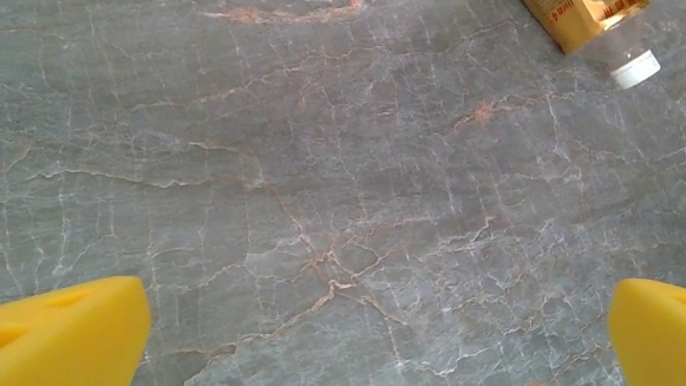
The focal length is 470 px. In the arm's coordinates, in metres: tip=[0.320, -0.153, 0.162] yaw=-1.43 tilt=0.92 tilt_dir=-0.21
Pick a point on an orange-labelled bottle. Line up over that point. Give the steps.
Orange-labelled bottle: pixel (598, 10)
Going straight down, the gripper lands at: (255, 312)
Error right in the picture: about 0.202 m
Error up in the picture: about 0.188 m
Picture right, in the arm's axes = (cos(yaw), sin(yaw)) = (cos(-1.43), sin(-1.43)) = (0.140, -0.990)
Picture up, in the arm's axes = (-sin(yaw), cos(yaw)) = (0.990, 0.140)
Move = error right * picture right + error up * picture up = 0.202 * (0.140, -0.990) + 0.188 * (0.990, 0.140) = (0.214, -0.174) m
Goal = tip + move = (0.320, -0.153) + (0.214, -0.174) = (0.534, -0.327) m
Distance to move = sqrt(0.214^2 + (-0.174)^2) = 0.276 m
Lined up before moving (within 0.02 m)? 0.276 >= 0.02, so no
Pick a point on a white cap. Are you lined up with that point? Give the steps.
White cap: pixel (634, 69)
Going straight down, the gripper lands at: (255, 312)
Error right in the picture: about 0.237 m
Error up in the picture: about 0.154 m
Picture right, in the arm's axes = (cos(yaw), sin(yaw)) = (cos(-1.43), sin(-1.43)) = (0.140, -0.990)
Picture up, in the arm's axes = (-sin(yaw), cos(yaw)) = (0.990, 0.140)
Move = error right * picture right + error up * picture up = 0.237 * (0.140, -0.990) + 0.154 * (0.990, 0.140) = (0.186, -0.213) m
Goal = tip + move = (0.320, -0.153) + (0.186, -0.213) = (0.506, -0.366) m
Distance to move = sqrt(0.186^2 + (-0.213)^2) = 0.283 m
Lined up (within 0.02 m)? 0.283 >= 0.02, so no
